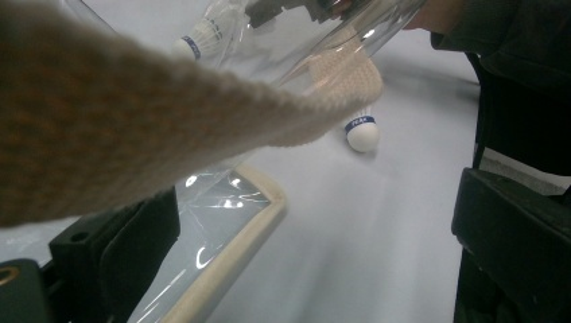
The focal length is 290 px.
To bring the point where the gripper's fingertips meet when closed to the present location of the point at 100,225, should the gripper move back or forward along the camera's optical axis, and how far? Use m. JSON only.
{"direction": "back", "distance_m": 0.053}

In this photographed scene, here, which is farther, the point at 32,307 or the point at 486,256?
the point at 486,256

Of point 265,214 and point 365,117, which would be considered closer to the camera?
point 265,214

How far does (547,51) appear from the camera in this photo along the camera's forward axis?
0.282 metres

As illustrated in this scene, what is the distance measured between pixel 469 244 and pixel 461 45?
30.9cm

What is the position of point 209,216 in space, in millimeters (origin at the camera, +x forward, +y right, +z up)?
(167, -44, -31)

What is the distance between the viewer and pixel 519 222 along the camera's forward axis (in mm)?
67

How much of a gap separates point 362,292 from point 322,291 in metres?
0.023

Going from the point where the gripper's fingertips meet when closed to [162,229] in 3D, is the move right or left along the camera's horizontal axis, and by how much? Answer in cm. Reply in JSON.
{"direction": "left", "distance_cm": 4.4}

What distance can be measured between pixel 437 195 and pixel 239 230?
154mm

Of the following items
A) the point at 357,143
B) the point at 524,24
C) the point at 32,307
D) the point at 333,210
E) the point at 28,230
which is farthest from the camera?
the point at 524,24

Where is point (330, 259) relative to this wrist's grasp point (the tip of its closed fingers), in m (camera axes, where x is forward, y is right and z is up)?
(0.053, 0.016, -0.048)

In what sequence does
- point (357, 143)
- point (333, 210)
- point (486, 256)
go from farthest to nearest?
point (357, 143) > point (333, 210) > point (486, 256)

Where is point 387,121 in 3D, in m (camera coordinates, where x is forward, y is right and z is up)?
(0.288, 0.100, 0.039)

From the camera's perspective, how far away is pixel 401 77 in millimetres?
372

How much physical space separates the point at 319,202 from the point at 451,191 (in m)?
0.113

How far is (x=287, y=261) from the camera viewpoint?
160 mm

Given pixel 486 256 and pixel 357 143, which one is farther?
pixel 357 143

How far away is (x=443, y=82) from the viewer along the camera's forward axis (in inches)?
15.15

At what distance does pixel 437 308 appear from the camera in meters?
0.157

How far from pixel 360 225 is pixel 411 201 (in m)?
0.052

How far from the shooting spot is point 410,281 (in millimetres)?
166

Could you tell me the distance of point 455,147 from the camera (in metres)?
0.277

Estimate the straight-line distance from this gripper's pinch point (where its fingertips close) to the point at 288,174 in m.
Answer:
0.096

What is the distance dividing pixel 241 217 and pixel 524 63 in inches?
12.83

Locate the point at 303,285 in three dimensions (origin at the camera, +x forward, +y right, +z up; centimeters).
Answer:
(15.2, 0.9, -6.5)

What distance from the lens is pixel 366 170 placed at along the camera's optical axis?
22.9cm
